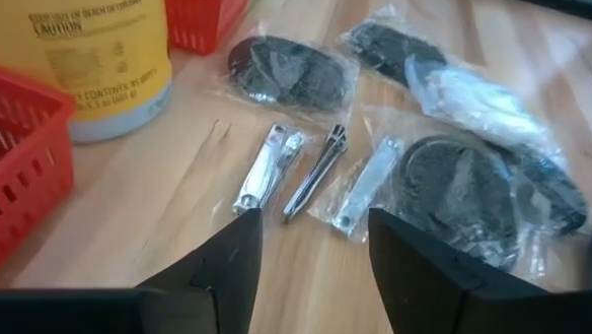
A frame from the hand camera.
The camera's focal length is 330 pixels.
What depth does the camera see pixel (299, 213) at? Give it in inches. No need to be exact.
7 in.
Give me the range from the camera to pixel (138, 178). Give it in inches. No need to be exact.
7 in.
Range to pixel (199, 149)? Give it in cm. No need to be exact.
20 cm.
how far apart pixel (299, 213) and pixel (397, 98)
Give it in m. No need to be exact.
0.14 m.
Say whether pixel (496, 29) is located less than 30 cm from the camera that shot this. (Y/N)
N.
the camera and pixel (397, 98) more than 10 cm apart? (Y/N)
Y.
